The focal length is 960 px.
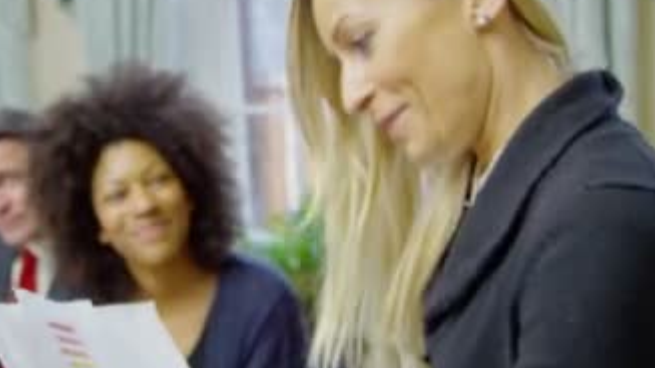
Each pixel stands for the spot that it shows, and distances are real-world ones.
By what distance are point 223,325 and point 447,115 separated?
3.22ft

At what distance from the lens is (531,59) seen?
80 centimetres

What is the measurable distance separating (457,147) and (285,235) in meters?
1.56

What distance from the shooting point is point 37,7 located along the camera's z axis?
9.50 ft

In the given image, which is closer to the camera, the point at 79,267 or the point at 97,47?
the point at 79,267

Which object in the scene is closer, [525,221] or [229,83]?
[525,221]

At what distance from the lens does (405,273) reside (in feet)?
3.08

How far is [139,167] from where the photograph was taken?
1.78 m

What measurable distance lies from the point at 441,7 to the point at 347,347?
43 cm

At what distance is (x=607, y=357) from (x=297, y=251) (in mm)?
1696

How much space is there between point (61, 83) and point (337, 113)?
2095 millimetres

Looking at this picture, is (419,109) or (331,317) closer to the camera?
(419,109)

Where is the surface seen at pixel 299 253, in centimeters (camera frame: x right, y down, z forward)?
(-7, 17, 230)

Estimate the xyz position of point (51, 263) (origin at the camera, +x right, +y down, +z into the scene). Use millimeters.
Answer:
(-579, 166, 1988)

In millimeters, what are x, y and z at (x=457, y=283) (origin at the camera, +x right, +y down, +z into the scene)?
(103, 79, 770)

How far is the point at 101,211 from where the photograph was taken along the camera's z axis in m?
1.79

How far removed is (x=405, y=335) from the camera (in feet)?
3.11

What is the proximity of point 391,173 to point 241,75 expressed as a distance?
1.91 metres

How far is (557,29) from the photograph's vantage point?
806 millimetres

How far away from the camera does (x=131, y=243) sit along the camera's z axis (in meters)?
1.78

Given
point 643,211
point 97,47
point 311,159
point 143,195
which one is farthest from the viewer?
point 97,47

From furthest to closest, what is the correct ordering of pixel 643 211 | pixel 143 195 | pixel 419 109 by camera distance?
pixel 143 195 > pixel 419 109 > pixel 643 211

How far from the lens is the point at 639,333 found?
63cm
